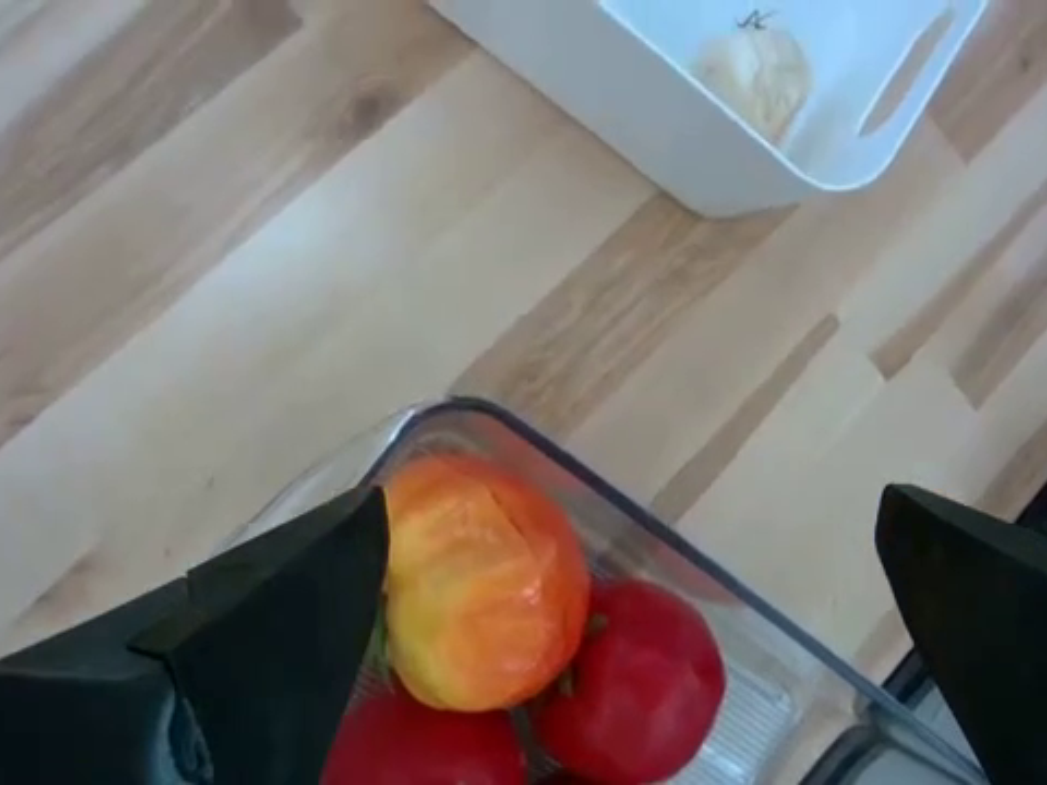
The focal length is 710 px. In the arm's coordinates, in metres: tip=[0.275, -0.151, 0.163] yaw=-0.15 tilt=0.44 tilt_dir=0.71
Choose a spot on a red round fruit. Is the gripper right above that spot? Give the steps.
Red round fruit: at (622, 727)
Spot straight below the gripper: (465, 442)
Error right in the picture ~ 0.036 m
Error up in the picture ~ -0.083 m
Picture right, in the arm's axes = (cos(yaw), sin(yaw)) = (cos(-0.15), sin(-0.15)) = (0.989, -0.149)
Picture up, in the arm's axes = (-sin(yaw), cos(yaw)) = (0.149, 0.989)
Move = error right * picture right + error up * picture up = 0.036 * (0.989, -0.149) + (-0.083) * (0.149, 0.989) = (0.023, -0.087) m
Goal = tip + move = (0.275, -0.151) + (0.023, -0.087) = (0.298, -0.238) m
Distance to move = sqrt(0.023**2 + (-0.087)**2) = 0.090 m
Lined up (within 0.02 m)? 0.090 >= 0.02, so no
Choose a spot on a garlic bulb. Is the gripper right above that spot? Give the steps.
Garlic bulb: at (753, 66)
Spot straight below the gripper: (465, 442)
Error right in the picture ~ 0.121 m
Error up in the picture ~ 0.157 m
Picture right, in the arm's axes = (cos(yaw), sin(yaw)) = (cos(-0.15), sin(-0.15)) = (0.989, -0.149)
Picture up, in the arm's axes = (-sin(yaw), cos(yaw)) = (0.149, 0.989)
Move = error right * picture right + error up * picture up = 0.121 * (0.989, -0.149) + 0.157 * (0.149, 0.989) = (0.143, 0.137) m
Goal = tip + move = (0.275, -0.151) + (0.143, 0.137) = (0.418, -0.014) m
Distance to move = sqrt(0.143**2 + 0.137**2) = 0.198 m
Lined up (within 0.02 m)? 0.198 >= 0.02, so no
